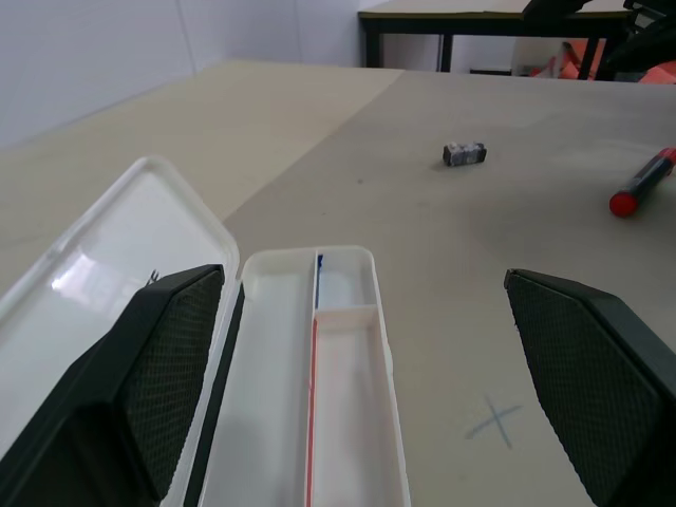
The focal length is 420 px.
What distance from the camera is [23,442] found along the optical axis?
53mm

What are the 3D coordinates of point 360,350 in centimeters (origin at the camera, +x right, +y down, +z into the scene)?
(1.2, 4.7, 20.6)

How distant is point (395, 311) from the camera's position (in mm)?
232

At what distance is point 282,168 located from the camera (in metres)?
0.40

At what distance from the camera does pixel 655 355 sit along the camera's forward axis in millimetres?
62

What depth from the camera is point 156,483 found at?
66mm

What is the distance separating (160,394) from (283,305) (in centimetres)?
17.6

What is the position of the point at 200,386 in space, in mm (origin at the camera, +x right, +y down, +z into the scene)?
(-28, 27, 86)

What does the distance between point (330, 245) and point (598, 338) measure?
22.7cm

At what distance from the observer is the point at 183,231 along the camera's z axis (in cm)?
20.3

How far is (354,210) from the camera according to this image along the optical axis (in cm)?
32.7

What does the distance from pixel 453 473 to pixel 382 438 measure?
30 millimetres

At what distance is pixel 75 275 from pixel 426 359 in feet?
0.51

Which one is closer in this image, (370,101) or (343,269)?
(343,269)

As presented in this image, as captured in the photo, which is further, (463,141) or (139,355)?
(463,141)

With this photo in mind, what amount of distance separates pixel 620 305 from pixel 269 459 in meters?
0.14

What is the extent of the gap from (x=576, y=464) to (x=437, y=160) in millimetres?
349

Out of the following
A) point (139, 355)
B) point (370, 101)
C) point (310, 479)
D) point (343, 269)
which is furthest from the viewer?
point (370, 101)

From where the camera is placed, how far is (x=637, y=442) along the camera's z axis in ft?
0.20

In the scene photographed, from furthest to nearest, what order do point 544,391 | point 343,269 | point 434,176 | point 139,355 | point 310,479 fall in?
point 434,176
point 343,269
point 310,479
point 544,391
point 139,355

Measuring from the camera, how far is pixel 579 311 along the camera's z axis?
7.4 centimetres

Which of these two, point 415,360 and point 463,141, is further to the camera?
point 463,141

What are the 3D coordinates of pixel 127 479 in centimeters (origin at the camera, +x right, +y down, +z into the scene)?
(-3.2, 3.4, 6.3)
